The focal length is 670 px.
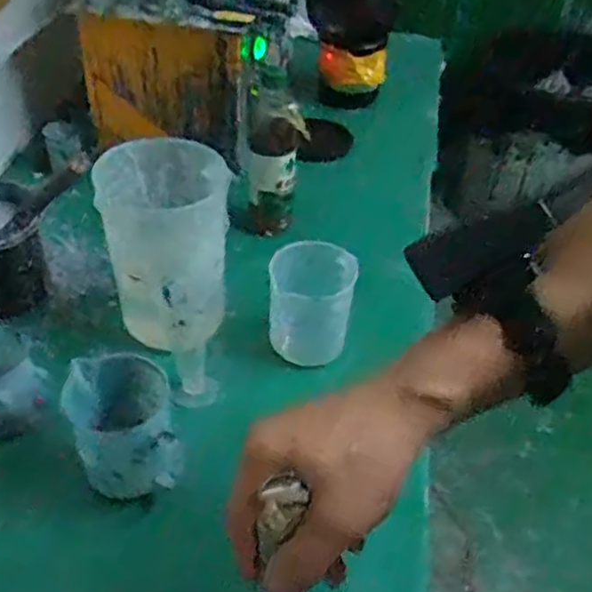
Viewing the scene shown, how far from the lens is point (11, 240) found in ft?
2.377

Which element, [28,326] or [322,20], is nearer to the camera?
[28,326]

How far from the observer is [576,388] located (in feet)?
1.444

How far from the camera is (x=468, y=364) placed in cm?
34.5

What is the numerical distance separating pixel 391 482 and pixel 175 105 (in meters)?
0.805

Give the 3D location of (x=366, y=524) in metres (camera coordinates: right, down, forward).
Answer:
(0.036, 0.116, 0.334)

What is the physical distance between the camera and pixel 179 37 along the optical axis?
936mm

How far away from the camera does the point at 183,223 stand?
667mm

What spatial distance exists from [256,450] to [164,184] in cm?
46.8

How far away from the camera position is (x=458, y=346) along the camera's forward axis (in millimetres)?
350

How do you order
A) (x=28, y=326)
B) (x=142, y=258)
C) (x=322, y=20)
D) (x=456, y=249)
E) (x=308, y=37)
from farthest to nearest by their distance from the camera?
(x=322, y=20) → (x=308, y=37) → (x=456, y=249) → (x=28, y=326) → (x=142, y=258)

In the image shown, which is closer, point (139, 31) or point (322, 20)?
point (139, 31)

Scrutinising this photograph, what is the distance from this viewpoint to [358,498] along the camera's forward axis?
1.092 ft

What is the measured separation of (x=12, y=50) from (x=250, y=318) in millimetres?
544

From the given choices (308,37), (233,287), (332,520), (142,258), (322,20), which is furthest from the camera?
(322,20)

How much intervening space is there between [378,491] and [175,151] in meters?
0.503

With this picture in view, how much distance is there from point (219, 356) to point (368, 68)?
662mm

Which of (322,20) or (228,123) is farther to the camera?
(322,20)

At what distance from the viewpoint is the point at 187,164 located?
0.741m

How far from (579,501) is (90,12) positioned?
2.788 ft

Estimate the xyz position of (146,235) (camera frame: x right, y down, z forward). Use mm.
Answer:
(-152, -60, 689)

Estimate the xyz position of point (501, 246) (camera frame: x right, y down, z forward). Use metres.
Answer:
(0.300, -0.069, 1.001)

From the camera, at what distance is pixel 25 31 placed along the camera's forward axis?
104.0 centimetres
